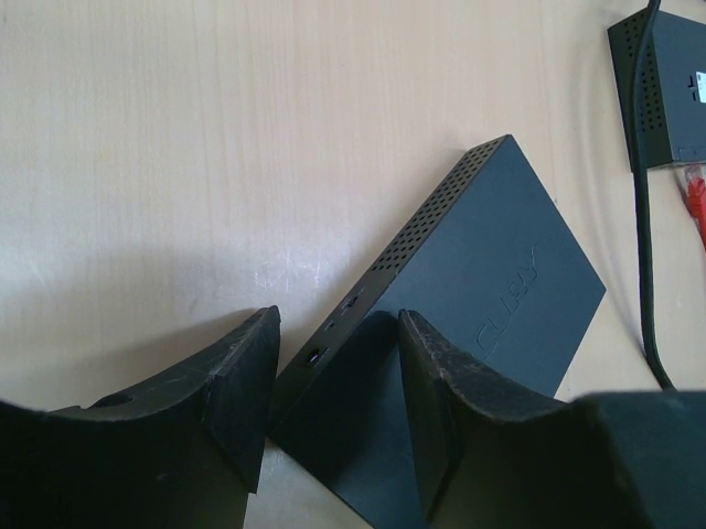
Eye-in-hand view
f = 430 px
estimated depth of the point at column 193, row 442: 7.1 centimeters
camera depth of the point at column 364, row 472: 14.4 centimeters
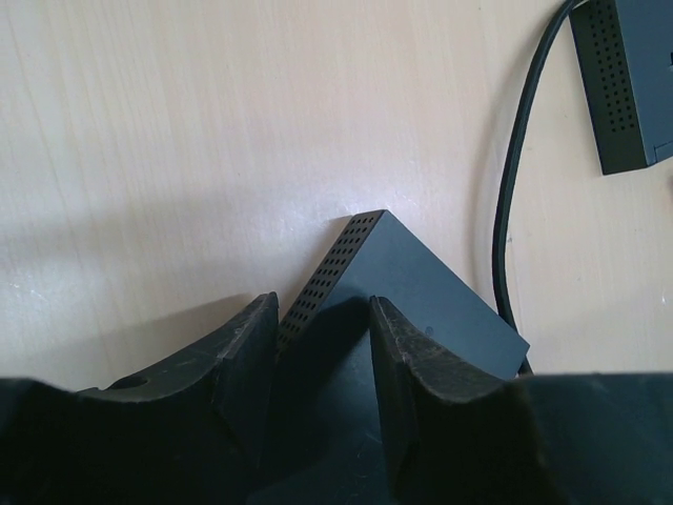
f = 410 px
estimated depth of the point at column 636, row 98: 22.5 centimeters
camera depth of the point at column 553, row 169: 23.2 centimeters
